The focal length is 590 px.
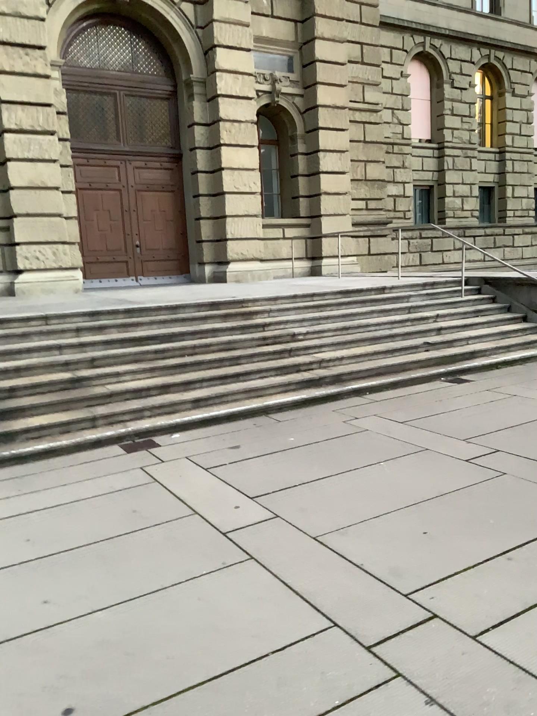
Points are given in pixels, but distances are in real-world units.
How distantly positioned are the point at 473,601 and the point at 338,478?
173 cm

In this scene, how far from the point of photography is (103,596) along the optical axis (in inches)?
116

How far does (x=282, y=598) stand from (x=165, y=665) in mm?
653

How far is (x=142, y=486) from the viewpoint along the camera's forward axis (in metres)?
4.44

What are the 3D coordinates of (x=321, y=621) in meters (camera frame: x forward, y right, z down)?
(2.63, 0.24, 1.20)

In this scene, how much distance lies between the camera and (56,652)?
2.54m

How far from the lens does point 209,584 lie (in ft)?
9.82

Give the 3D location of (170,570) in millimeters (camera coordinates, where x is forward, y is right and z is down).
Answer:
(3154, -514, 1171)

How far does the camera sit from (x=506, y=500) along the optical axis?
3.84 meters

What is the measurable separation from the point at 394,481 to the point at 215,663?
2.21 metres

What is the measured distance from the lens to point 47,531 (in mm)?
3738

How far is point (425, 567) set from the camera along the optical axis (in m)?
3.05

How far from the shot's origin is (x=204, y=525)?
369 centimetres

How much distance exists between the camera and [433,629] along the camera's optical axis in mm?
2537

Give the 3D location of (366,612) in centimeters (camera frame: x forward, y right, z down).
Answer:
(268, 45, 118)
